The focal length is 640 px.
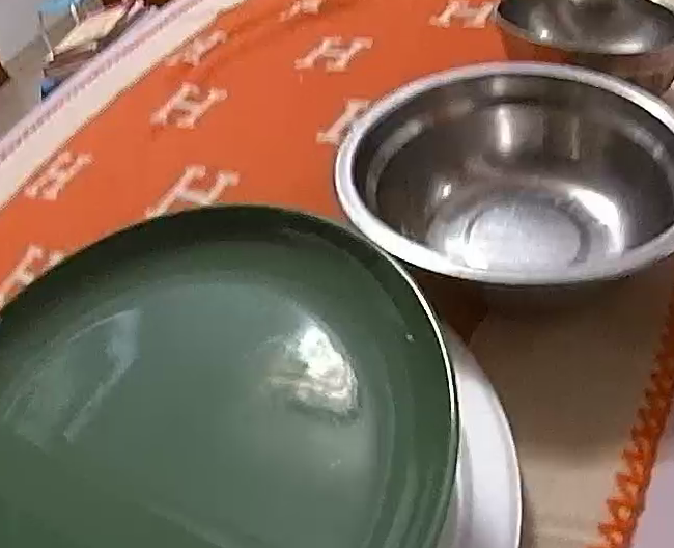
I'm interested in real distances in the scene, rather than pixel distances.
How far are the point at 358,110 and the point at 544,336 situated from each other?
21.3cm

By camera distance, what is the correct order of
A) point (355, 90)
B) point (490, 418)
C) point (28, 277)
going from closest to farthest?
point (490, 418), point (28, 277), point (355, 90)

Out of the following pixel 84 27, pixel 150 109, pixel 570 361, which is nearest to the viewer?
pixel 570 361

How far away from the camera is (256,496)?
15.0 centimetres

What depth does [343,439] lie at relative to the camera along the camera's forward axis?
15.4cm

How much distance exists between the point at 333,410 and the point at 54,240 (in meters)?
0.295

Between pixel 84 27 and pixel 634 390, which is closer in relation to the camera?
pixel 634 390

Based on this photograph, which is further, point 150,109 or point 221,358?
point 150,109

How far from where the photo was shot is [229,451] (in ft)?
0.527

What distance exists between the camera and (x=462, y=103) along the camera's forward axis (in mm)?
303

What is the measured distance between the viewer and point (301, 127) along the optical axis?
15.64 inches

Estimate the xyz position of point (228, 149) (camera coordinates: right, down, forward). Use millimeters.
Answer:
(-68, -82, 400)

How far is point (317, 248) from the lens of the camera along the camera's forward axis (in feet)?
0.629

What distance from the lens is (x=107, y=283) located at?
212 millimetres

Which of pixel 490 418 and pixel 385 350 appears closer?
pixel 385 350

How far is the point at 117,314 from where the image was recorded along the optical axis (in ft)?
0.671

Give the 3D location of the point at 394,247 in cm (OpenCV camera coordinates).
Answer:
(2.0, -0.9, 22.1)

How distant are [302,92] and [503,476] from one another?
1.054 ft

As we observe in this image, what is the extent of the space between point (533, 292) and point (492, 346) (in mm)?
37

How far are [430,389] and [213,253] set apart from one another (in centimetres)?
9.2

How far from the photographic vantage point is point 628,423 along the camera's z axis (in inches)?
8.14

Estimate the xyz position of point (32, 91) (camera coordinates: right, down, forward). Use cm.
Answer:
(-154.8, -104.1, 297.4)

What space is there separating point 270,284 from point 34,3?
4.035 meters
